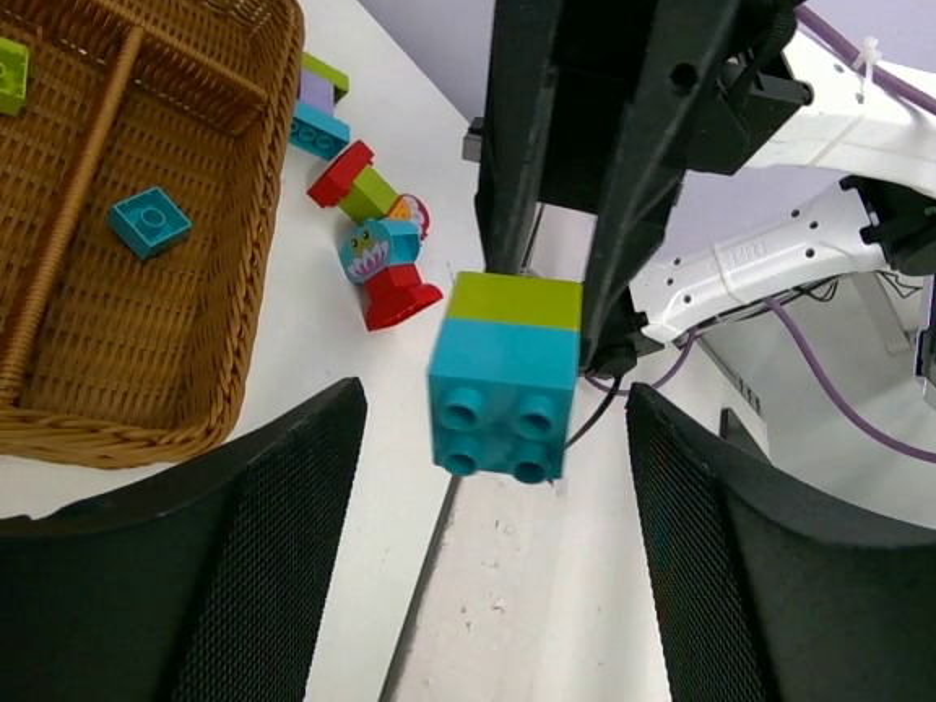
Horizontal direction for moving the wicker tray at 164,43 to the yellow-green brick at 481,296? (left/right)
Right
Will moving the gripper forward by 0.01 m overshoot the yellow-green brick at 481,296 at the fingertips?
Nope
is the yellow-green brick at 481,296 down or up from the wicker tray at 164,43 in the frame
Down
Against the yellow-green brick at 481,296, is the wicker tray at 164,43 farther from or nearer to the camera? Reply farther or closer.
Farther
